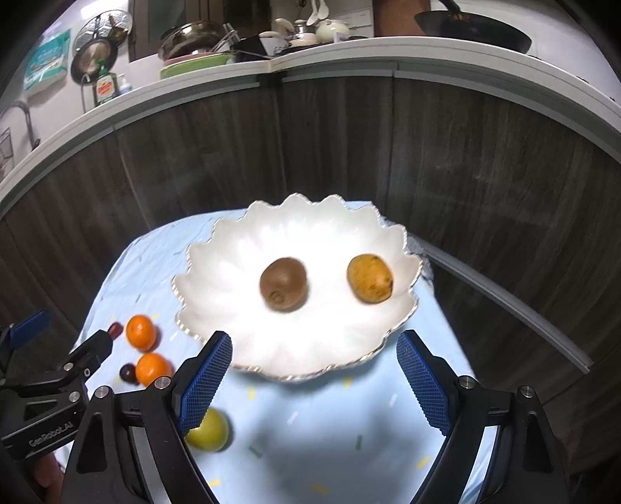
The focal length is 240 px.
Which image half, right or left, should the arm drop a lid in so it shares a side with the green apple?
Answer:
left
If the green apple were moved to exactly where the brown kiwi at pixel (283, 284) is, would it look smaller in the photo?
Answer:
yes
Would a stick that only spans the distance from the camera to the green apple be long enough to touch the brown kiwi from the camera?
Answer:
no
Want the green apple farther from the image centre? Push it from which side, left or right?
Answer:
right
